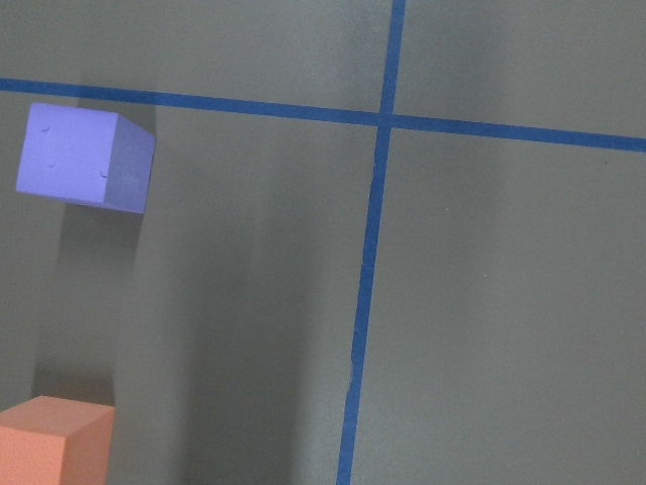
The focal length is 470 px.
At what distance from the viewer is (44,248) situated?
36.3 centimetres

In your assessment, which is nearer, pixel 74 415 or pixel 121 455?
pixel 74 415

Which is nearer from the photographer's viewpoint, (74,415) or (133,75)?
(74,415)

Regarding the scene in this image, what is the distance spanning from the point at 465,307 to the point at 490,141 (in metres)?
0.125

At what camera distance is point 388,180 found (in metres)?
0.351

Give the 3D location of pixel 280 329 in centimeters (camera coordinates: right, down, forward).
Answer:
(-3.2, 6.7, 35.0)

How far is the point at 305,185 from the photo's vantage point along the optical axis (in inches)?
13.94

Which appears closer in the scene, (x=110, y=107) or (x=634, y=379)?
(x=634, y=379)

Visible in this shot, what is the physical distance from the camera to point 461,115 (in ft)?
1.149

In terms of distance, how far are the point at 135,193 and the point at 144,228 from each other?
0.102 feet

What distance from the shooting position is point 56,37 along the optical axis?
1.218 feet

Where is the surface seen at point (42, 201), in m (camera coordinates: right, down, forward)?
(-0.220, -0.031, 0.365)

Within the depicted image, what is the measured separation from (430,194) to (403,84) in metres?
0.087

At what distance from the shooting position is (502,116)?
348 millimetres

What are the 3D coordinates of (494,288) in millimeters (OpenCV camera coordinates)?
(126, 35, 343)

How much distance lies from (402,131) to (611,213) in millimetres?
164

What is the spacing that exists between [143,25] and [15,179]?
0.158 m

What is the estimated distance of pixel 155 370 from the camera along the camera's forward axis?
35.3 cm

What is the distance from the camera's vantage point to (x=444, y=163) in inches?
13.74

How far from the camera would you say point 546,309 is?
0.340 metres

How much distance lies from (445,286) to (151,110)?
0.263m
